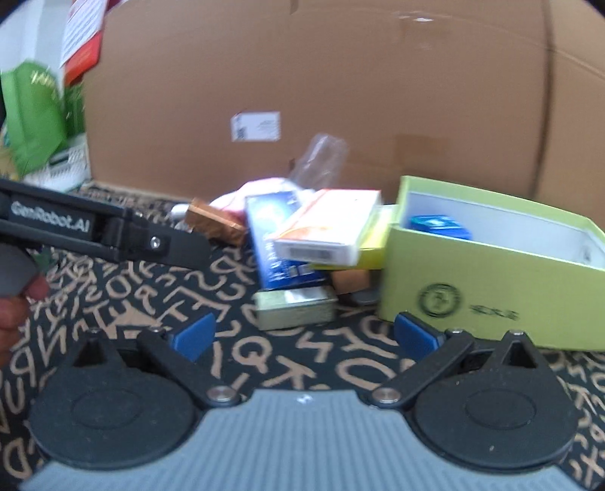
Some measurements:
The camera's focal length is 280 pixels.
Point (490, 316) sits 192 millimetres from the camera.
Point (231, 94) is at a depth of 375 millimetres.
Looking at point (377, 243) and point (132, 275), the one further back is point (132, 275).
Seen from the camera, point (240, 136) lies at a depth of 402 millimetres.
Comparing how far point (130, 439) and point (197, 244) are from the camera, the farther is point (197, 244).
